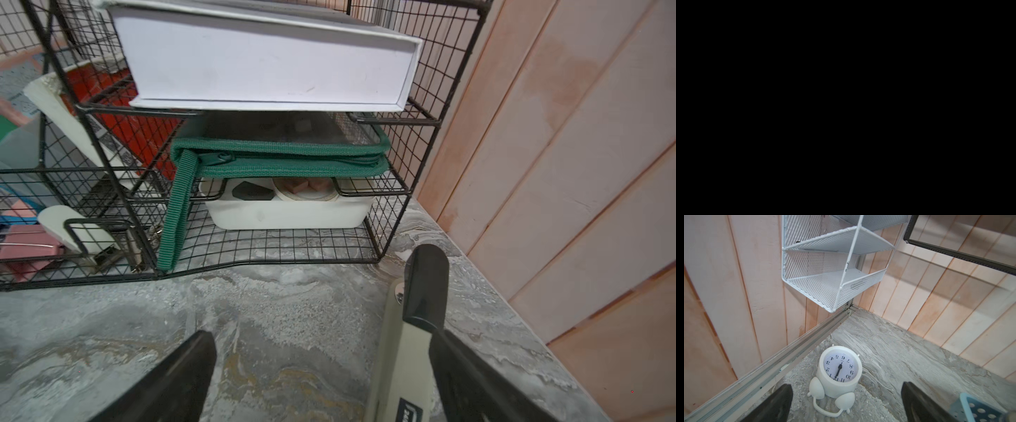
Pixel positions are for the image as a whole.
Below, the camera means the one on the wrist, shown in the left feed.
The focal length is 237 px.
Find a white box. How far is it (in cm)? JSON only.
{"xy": [270, 69], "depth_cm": 13.9}
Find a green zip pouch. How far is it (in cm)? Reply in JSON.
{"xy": [278, 160], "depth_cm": 19.6}
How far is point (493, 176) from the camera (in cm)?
30.1
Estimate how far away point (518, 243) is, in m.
0.282
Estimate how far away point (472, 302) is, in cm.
24.1
